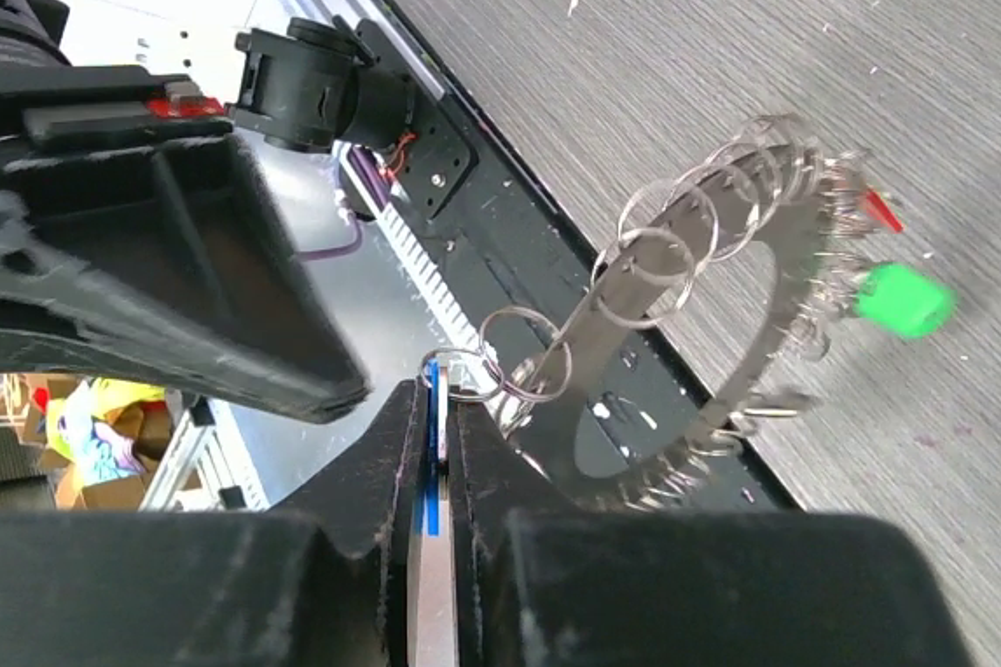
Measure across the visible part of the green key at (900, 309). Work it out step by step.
Actual span ~ 2.7 cm
Edges: (890, 331), (919, 273)
Span in pixels = sqrt((919 - 890)**2 + (331 - 273)**2) = 65 px
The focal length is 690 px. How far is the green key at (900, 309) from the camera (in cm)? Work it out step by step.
Distance = focal length * actual span / span in pixels = 690 * 2.7 / 65 = 28.7 cm
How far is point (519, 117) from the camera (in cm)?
49.0
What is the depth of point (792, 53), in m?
0.359
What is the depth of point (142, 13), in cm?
69.9
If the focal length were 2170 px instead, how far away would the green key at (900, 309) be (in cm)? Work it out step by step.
Distance = focal length * actual span / span in pixels = 2170 * 2.7 / 65 = 90.1 cm
